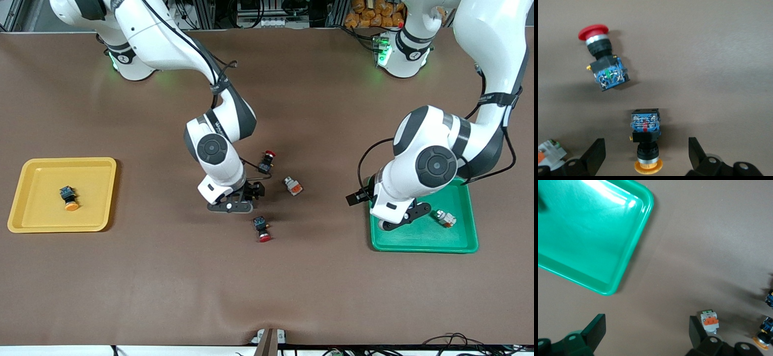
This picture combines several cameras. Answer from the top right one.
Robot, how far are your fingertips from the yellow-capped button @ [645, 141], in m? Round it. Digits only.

0.02

